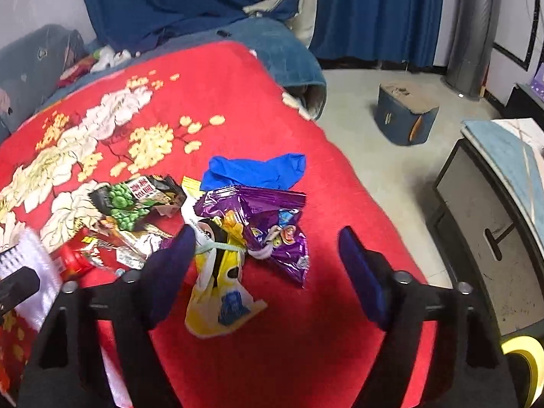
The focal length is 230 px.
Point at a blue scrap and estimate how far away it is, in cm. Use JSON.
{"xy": [258, 169], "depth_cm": 16.8}
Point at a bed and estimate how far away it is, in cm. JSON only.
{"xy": [231, 102], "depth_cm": 28.7}
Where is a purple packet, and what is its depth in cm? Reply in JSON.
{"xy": [269, 224], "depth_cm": 12.3}
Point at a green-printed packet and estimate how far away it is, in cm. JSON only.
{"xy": [136, 205], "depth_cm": 15.5}
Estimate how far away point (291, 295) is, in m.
0.133
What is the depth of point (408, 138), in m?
1.002
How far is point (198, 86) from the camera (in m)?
0.328
